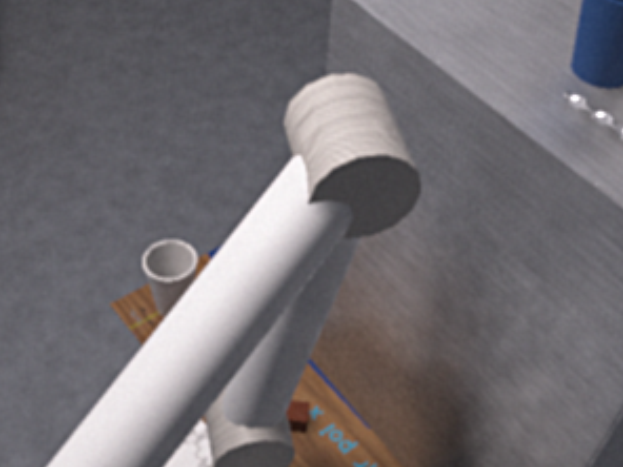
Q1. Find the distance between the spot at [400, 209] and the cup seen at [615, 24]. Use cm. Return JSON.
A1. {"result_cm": 21.3}

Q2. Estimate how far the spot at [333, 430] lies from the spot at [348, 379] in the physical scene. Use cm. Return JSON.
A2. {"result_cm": 6.9}

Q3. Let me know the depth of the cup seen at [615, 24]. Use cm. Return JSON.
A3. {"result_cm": 62.7}

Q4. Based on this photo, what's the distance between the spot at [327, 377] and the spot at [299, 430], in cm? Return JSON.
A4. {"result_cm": 9.1}

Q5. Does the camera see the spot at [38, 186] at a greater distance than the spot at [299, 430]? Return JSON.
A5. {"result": true}

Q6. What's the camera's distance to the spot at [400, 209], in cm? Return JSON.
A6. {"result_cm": 62.3}

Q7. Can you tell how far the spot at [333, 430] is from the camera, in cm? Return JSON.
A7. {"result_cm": 109.7}

